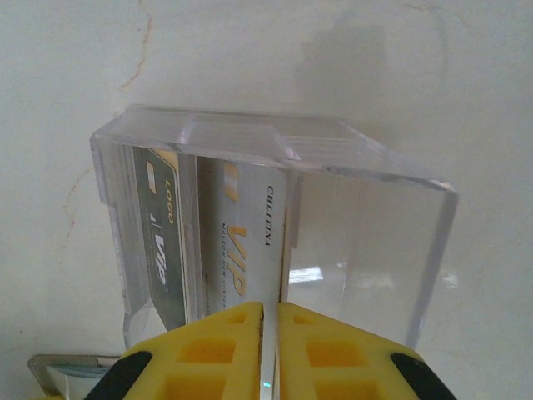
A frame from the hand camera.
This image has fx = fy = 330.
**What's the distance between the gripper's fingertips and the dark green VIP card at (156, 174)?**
2.4 inches

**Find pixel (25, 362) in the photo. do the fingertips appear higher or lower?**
higher

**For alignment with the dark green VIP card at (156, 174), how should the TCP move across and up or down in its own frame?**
left: 1.6 inches and up: 1.1 inches

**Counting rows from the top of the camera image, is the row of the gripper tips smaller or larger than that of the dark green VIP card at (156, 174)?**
larger

